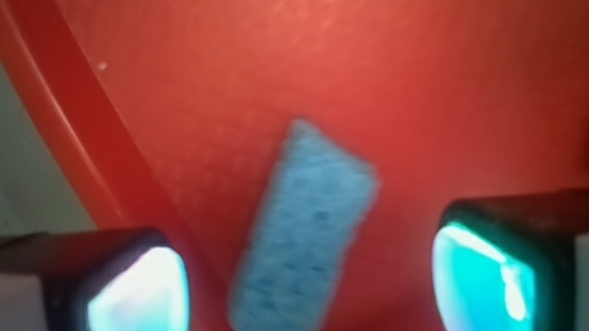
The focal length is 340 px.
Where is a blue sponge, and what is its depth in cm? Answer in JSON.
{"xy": [323, 189], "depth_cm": 9.6}
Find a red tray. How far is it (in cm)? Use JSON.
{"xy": [184, 16], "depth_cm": 10.9}
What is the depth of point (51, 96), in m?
0.095
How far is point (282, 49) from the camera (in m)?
0.112
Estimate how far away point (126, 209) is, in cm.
10.0
